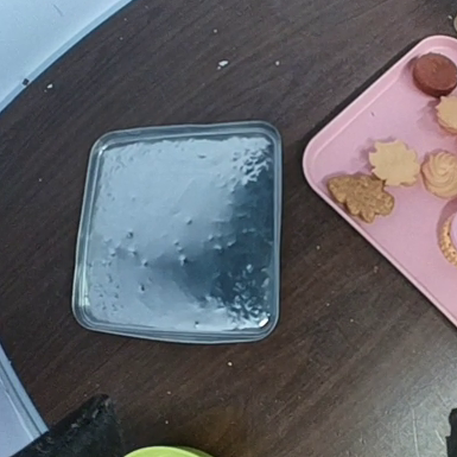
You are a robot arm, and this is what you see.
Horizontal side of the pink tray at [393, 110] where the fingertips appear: left
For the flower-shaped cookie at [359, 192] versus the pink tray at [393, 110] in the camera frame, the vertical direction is down.
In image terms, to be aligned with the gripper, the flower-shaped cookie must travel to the left.
